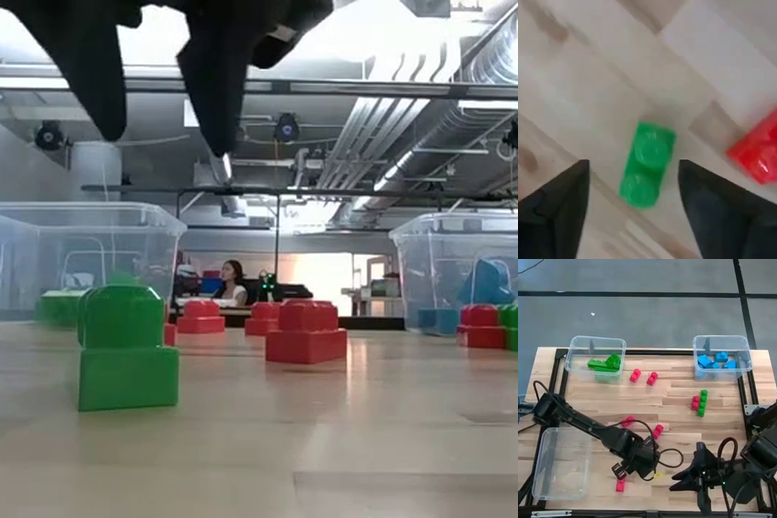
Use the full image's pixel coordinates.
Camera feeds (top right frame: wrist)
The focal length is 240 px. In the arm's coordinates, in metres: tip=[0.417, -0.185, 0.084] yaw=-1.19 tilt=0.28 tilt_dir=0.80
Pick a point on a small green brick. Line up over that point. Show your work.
Small green brick: pixel (646, 165)
Spot straight below the gripper: (639, 149)
Offset right in the image ~ 0.005 m
Offset up in the image ~ -0.011 m
Image right, in the arm's axes = (cos(yaw), sin(yaw)) = (cos(-1.19), sin(-1.19)) = (0.372, -0.928)
Image up, in the arm's axes = (-sin(yaw), cos(yaw)) = (0.928, 0.372)
Move = offset right * image right + offset up * image up = 0.005 * (0.372, -0.928) + (-0.011) * (0.928, 0.372) = (-0.008, -0.009) m
Target = tip + move = (0.417, -0.185) + (-0.008, -0.009) = (0.409, -0.194) m
Length of the move = sqrt((-0.008)**2 + (-0.009)**2) = 0.012 m
Already lined up (within 0.02 m)? 0.012 < 0.02, so yes
